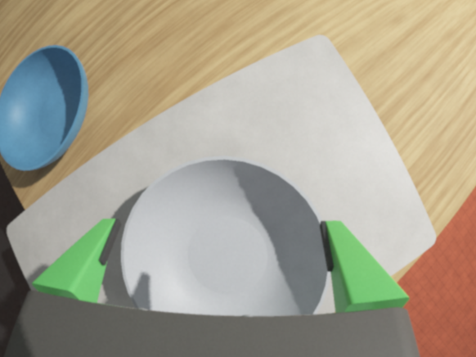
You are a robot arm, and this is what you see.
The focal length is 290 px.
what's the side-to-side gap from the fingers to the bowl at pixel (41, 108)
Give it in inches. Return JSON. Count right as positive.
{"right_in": -10.0}
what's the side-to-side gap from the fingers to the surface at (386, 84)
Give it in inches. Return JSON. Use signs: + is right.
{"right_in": 6.4}
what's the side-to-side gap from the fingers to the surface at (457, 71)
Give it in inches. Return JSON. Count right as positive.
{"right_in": 10.9}
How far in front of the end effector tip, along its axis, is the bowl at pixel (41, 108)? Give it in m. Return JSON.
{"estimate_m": 0.188}
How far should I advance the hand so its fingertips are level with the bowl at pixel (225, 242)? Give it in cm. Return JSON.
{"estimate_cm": 8.9}
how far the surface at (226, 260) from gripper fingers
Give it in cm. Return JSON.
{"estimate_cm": 16.1}
